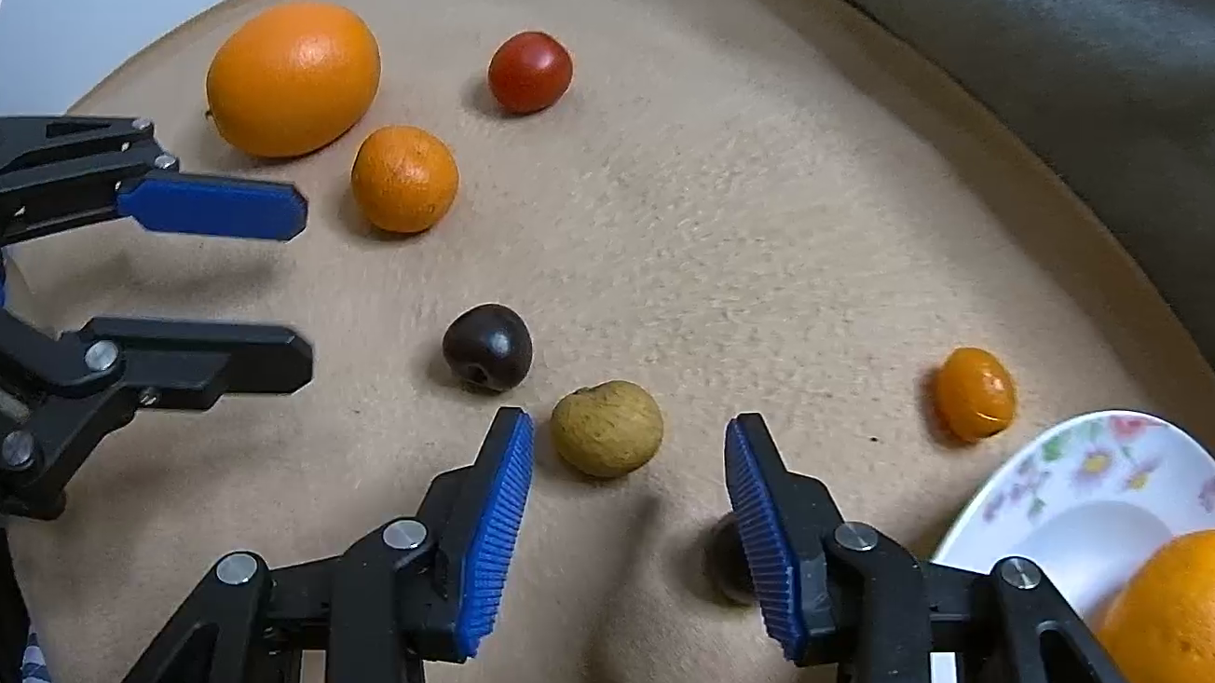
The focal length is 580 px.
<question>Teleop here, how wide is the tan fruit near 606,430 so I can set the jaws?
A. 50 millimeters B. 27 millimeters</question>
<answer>B</answer>
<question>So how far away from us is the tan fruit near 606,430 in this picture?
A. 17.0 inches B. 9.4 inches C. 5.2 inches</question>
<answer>C</answer>
